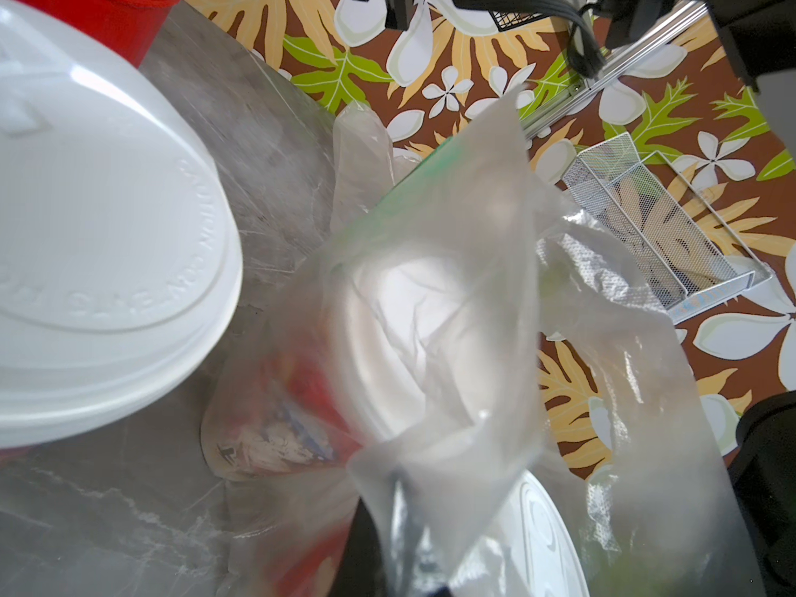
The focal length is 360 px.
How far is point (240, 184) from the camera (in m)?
0.38
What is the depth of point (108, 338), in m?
0.07
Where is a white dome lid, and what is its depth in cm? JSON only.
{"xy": [54, 239], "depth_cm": 6.5}
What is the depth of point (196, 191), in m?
0.09
